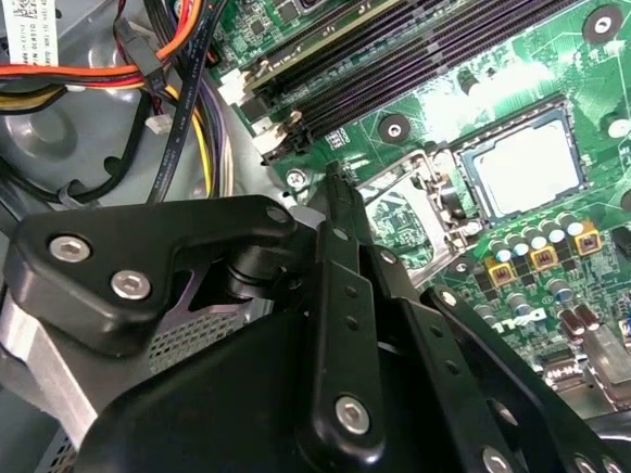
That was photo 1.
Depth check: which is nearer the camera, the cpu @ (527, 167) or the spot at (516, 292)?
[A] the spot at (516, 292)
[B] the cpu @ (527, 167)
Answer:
B
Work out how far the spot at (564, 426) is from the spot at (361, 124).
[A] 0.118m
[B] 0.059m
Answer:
A
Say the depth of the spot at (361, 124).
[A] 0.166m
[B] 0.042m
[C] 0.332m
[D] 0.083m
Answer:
A
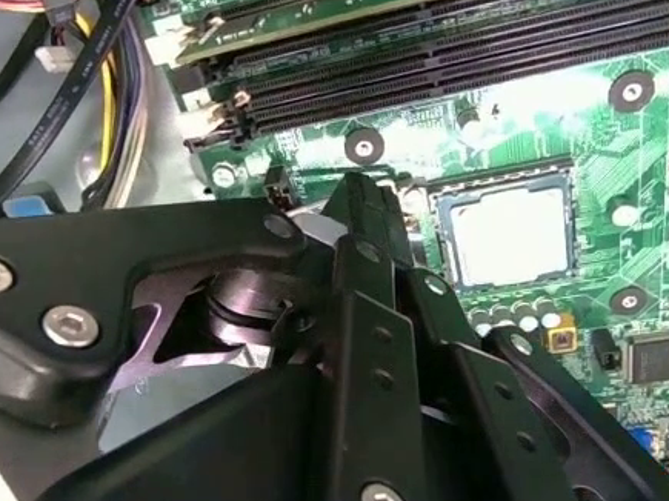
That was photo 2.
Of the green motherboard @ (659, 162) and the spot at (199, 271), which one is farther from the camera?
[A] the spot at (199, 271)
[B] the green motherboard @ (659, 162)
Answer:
B
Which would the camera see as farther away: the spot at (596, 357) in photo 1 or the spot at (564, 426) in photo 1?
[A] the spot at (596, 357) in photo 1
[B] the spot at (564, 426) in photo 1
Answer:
A
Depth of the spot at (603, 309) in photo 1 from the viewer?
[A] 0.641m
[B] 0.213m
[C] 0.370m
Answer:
B
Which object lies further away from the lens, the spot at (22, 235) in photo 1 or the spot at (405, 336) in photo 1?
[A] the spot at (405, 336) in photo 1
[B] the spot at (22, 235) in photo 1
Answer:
A
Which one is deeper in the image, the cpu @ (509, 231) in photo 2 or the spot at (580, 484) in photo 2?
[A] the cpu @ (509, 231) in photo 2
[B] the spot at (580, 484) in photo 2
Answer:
A
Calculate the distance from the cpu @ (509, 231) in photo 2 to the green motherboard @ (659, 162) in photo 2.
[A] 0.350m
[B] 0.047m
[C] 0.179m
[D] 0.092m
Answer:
B
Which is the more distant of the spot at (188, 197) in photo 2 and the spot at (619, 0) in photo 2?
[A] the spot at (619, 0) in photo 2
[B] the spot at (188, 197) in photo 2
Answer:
B
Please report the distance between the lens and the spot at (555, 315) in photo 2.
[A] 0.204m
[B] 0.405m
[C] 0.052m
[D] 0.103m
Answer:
A
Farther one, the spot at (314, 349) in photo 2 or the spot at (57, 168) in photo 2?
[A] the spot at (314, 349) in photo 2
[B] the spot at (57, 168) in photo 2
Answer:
B
